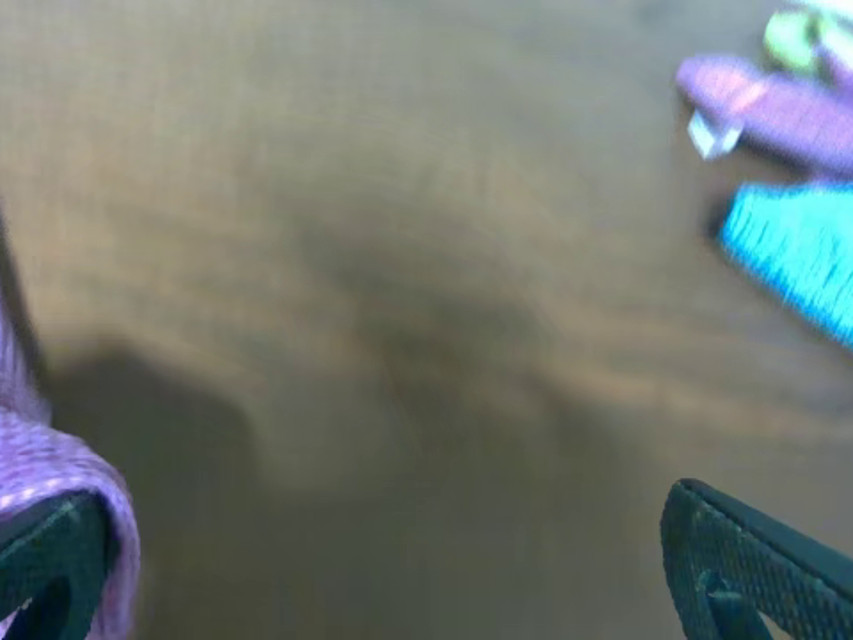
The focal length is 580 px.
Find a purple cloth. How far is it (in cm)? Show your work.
Pixel: (850, 141)
Opposite edges: (804, 165), (829, 94)
Size in pixels = sqrt((829 - 804)^2 + (165 - 94)^2) = 75 px
True size ≈ 3.7 cm
Depth = focal length * true size / size in pixels = 580 * 3.7 / 75 = 28.6 cm
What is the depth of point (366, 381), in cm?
18.2
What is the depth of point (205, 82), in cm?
22.1
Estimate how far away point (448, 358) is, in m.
0.194
